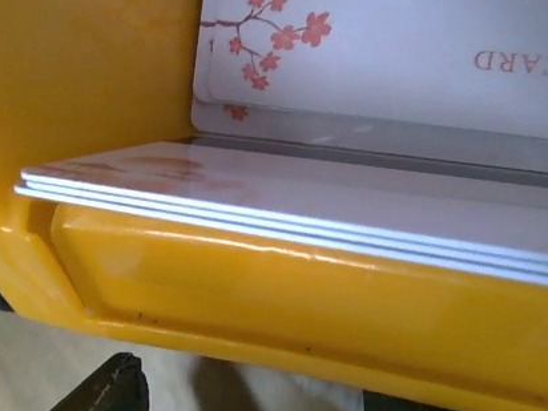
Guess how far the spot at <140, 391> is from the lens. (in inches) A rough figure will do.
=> It's roughly 4 in from the lens.
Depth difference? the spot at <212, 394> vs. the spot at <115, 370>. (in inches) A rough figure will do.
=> Roughly 1 in farther from the camera.
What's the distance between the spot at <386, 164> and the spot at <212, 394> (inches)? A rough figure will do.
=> The distance is about 2 in.
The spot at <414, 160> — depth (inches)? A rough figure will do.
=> It's about 4 in away.
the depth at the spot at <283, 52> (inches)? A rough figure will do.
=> It's 4 in away.
